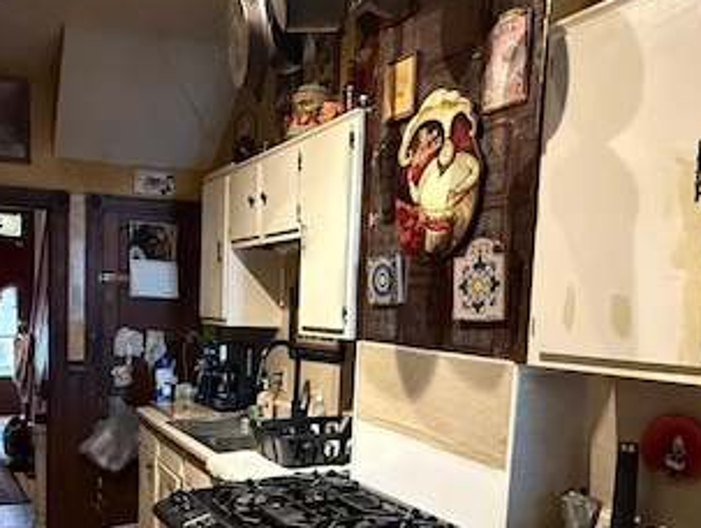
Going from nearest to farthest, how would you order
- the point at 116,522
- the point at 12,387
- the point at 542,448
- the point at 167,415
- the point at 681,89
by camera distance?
the point at 681,89 < the point at 542,448 < the point at 167,415 < the point at 116,522 < the point at 12,387

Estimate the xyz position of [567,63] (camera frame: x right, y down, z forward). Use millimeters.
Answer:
(451, -407, 1545)

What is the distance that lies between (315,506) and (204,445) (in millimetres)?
942

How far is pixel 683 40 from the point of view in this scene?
51.7 inches

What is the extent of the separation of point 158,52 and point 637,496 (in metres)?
3.25

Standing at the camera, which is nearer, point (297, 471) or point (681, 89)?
point (681, 89)

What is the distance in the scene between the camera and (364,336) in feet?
7.07

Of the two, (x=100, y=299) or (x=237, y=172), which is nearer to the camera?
(x=237, y=172)

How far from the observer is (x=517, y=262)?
5.35 feet

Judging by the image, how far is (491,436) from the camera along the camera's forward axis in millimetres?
1613

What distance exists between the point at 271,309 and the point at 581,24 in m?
2.04

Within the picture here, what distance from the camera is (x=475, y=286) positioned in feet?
5.64

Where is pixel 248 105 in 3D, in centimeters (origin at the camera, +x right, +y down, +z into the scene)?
(-60, -87, 389)

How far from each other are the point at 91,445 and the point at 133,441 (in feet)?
0.85

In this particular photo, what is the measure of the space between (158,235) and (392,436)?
2.67 metres

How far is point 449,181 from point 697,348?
801 mm

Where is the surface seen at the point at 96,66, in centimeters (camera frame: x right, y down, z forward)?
(-139, -104, 363)

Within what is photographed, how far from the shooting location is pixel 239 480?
6.82ft

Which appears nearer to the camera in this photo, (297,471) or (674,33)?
(674,33)

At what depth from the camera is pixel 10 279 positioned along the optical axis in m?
7.12

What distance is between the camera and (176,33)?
3.65 m

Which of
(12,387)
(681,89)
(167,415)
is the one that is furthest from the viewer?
(12,387)

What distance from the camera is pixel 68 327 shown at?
382 cm
